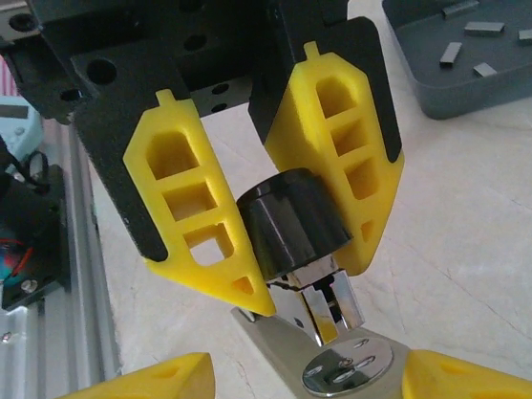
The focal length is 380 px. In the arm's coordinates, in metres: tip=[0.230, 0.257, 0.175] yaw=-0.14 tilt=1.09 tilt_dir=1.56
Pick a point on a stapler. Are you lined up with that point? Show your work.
Stapler: pixel (349, 375)
Going straight down, the gripper lands at: (315, 381)
Gap right in the image ≈ 0.010 m
Gap up in the image ≈ 0.001 m
Image right, in the arm's axes = (cos(yaw), sin(yaw)) = (cos(-0.14), sin(-0.14)) = (0.990, -0.140)
Image up, in the arm's axes = (-sin(yaw), cos(yaw)) = (0.140, 0.990)
Move = gap right · image right + gap up · image up = 0.010 · (0.990, -0.140) + 0.001 · (0.140, 0.990) = (0.010, 0.000) m
Target = tip + move = (0.230, 0.257) + (0.010, 0.000) = (0.240, 0.257) m
Length of the move = √(0.010² + 0.000²) = 0.010 m
Lined up (within 0.02 m)? 0.010 < 0.02, so yes
